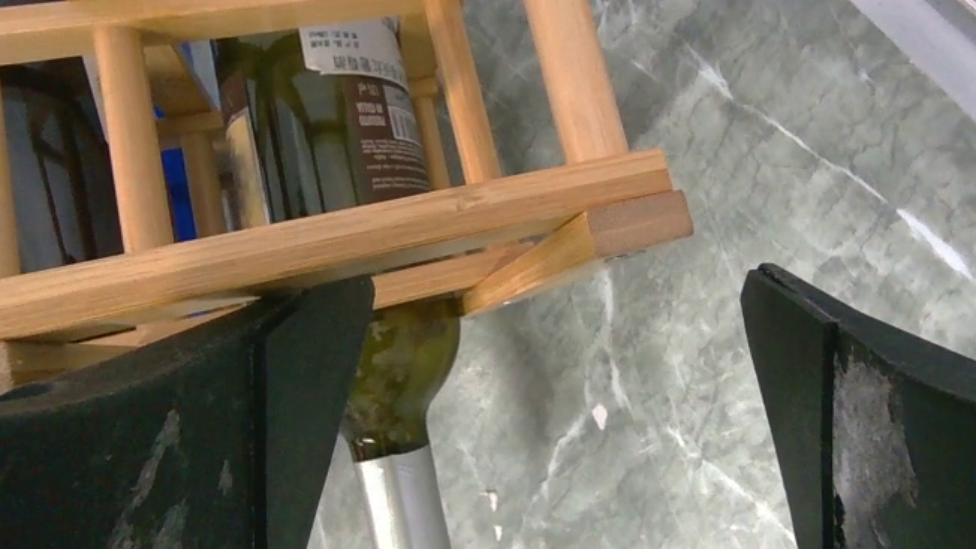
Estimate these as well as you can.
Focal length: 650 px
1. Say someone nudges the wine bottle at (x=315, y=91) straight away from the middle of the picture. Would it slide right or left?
left
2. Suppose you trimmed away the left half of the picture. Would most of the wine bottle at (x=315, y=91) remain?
no
